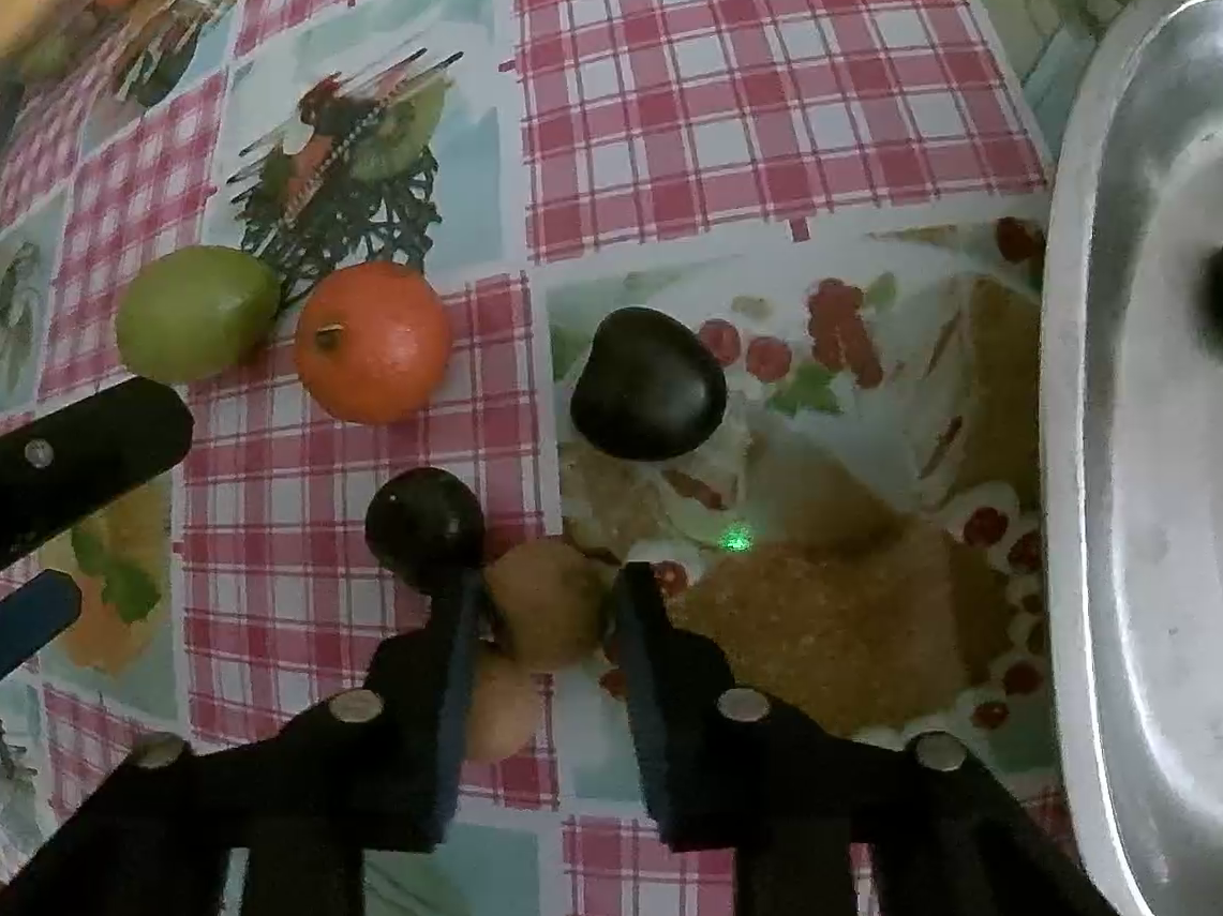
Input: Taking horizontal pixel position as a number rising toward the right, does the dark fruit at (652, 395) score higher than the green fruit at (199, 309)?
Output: Yes
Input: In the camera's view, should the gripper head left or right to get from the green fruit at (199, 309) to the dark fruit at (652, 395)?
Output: Right
